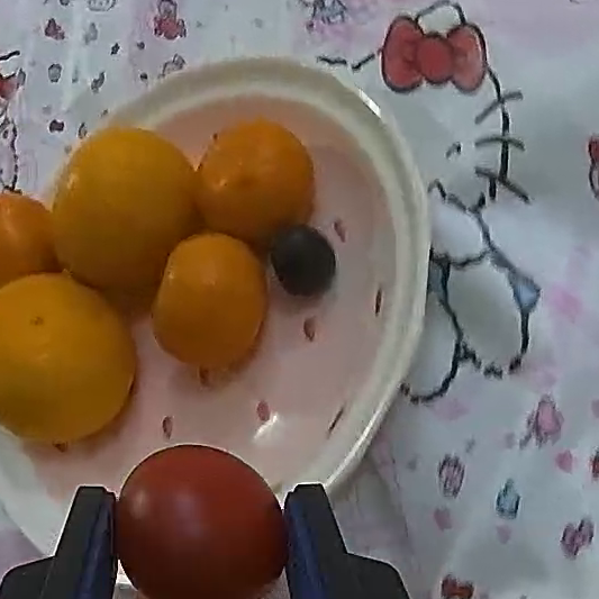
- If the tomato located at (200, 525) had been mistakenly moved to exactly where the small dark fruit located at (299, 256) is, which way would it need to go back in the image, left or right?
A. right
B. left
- B
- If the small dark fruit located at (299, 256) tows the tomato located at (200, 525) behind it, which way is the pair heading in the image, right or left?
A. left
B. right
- B
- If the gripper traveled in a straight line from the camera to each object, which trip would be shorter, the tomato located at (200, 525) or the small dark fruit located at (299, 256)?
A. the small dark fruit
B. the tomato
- B
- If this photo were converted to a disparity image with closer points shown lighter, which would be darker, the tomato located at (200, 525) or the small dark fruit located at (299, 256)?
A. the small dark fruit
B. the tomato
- A
